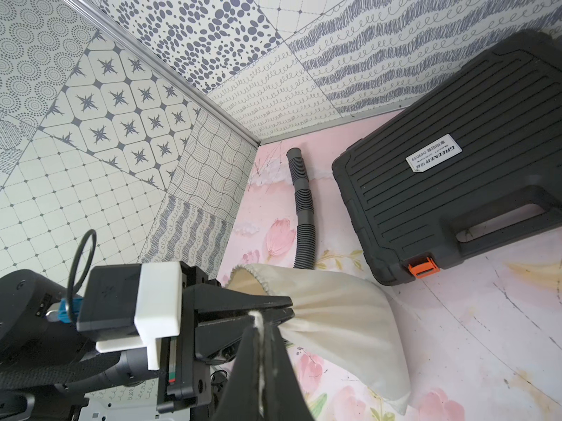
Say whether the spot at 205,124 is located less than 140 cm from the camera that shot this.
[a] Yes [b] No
a

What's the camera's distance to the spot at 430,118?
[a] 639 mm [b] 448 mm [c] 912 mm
b

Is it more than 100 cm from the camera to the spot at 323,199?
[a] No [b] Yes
a

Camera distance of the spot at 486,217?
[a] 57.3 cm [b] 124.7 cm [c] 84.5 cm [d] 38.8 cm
d

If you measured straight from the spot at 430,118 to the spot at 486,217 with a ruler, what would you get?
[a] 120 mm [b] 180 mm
b

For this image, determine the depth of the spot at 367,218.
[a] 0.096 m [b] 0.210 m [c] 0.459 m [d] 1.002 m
c

